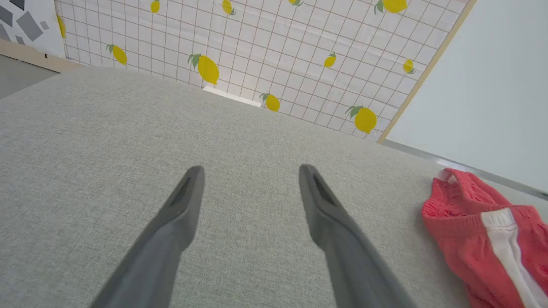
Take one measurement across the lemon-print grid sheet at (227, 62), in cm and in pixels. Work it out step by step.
Physical span ≈ 124.0 cm
Edges: (76, 62), (430, 62)
Apparent span = 430 - 76 = 354 px
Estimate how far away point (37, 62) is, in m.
1.006
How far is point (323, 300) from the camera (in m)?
0.175
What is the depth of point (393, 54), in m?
0.748
